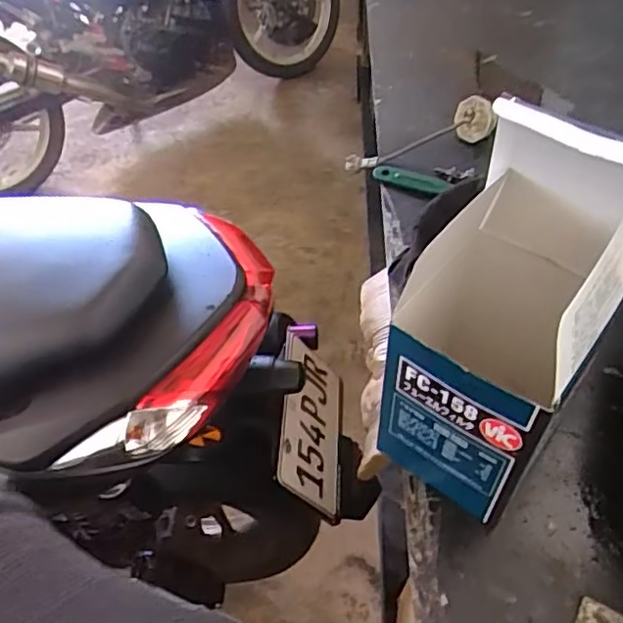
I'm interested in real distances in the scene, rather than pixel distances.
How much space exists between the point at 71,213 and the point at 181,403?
0.300 meters

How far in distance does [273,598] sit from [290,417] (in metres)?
0.648

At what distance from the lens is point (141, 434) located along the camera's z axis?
60.4 cm

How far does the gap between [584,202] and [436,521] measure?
239 mm

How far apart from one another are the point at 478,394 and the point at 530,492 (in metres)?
0.155

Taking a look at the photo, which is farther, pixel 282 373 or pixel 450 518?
pixel 282 373

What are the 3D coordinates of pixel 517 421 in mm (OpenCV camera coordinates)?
(115, 61, 340)

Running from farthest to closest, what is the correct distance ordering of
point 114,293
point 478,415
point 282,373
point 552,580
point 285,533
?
point 285,533
point 282,373
point 114,293
point 552,580
point 478,415

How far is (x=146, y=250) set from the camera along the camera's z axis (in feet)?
2.181

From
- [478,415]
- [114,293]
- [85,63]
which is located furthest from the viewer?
[85,63]

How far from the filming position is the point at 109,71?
255.8 cm

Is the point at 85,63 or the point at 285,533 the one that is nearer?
the point at 285,533

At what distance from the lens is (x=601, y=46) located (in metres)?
1.198

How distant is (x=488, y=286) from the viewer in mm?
432

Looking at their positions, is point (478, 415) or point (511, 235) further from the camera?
point (511, 235)

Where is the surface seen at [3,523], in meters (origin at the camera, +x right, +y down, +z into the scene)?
(-0.107, 0.074, 0.214)

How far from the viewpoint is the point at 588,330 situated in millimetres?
328

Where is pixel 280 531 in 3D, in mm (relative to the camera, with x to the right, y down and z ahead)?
(-56, 401, 1116)

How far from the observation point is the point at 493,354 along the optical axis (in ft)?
1.484

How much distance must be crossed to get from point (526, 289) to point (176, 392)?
34.4cm

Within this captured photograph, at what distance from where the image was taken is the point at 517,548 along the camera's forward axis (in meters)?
0.430

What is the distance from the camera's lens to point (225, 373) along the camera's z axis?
64.1 centimetres

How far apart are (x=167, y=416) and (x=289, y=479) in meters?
0.242
